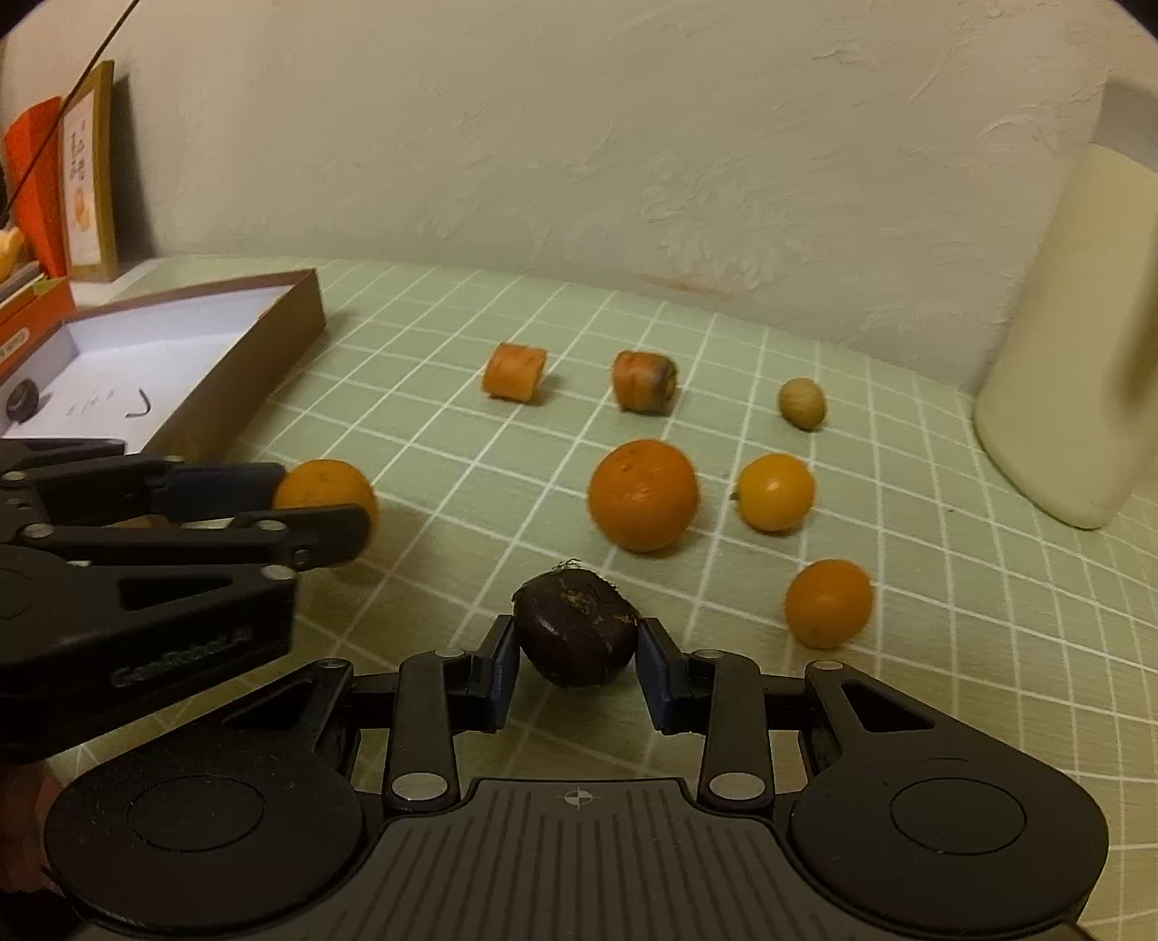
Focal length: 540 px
**How wide must the gripper open to fit around the orange-brown fruit @ (641, 491)?**
Approximately 4.2 centimeters.

**I'm trying to figure out if the orange carrot stub @ (512, 373) or the brown box @ (171, 370) is closer to the camera. Which?**
The nearer one is the orange carrot stub.

